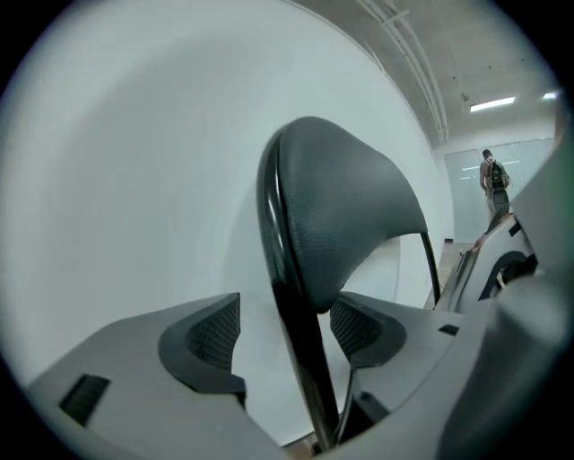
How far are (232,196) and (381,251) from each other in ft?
1.04

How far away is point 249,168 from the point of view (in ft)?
0.53

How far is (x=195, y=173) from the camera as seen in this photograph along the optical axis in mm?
135

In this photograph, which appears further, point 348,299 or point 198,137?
point 198,137

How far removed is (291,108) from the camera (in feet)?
0.63

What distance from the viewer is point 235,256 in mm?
152

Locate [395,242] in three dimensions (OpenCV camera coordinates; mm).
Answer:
(282, 33, 296)

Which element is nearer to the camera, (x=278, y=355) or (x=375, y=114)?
(x=278, y=355)

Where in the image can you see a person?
[492, 180]

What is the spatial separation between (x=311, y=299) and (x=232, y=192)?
0.14 metres

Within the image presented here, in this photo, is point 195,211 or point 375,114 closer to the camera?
point 195,211

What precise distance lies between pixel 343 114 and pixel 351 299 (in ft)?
1.28

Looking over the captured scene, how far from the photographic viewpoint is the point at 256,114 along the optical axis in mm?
164

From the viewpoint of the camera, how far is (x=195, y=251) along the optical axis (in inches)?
5.31

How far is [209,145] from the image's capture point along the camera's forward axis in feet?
0.46

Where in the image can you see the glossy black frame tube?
(300, 358)

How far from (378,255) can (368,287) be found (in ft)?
0.24

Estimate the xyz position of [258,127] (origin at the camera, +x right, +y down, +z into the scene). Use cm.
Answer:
(-4.1, -14.7, 16.6)

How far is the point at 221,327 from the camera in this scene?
2.42 inches
